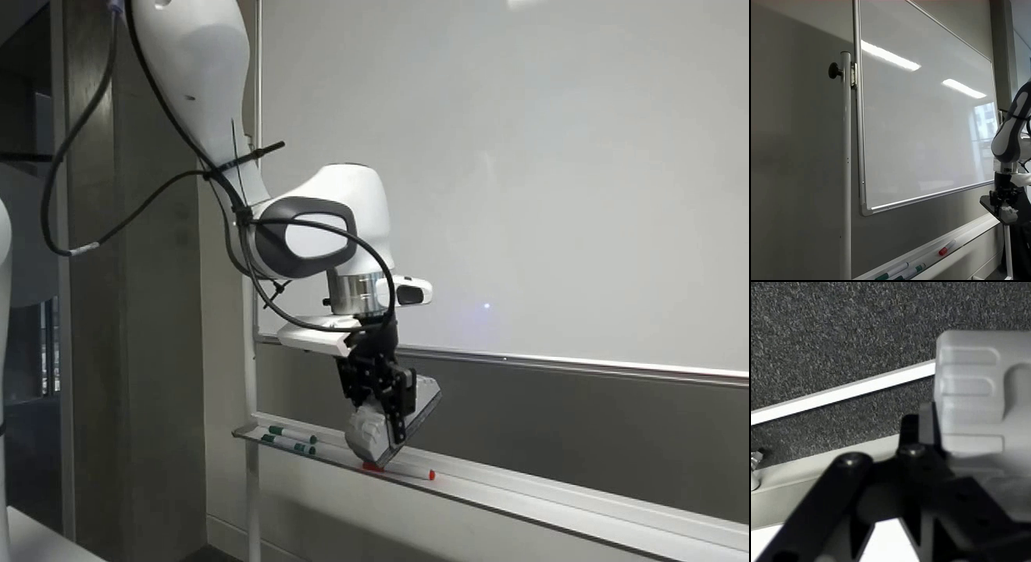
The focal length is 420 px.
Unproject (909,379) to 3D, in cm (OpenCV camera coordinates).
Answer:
(3.8, -8.7, 83.1)

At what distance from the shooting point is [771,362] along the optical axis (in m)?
1.077

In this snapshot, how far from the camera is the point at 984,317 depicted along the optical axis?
3.117 ft

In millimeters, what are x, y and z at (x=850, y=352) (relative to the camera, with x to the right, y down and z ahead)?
(-101, -175, 1037)

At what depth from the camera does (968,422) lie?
0.471 feet

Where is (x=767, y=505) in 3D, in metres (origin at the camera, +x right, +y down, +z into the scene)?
(-0.331, 0.225, 1.145)

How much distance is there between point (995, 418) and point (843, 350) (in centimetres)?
92.5

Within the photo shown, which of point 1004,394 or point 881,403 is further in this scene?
point 881,403

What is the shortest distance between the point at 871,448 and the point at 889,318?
0.376 metres

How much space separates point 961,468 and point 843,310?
891mm

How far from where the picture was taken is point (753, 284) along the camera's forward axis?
967mm

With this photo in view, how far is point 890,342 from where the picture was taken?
101.2cm

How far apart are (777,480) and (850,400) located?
1.077 ft

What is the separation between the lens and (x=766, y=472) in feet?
4.141

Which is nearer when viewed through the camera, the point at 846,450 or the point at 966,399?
the point at 966,399

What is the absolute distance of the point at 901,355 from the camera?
40.46 inches

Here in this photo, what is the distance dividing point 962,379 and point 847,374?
3.088 ft

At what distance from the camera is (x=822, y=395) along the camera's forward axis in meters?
0.877

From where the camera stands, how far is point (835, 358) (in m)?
1.051

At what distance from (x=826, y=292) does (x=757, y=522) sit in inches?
24.21

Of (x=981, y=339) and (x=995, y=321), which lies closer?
(x=981, y=339)
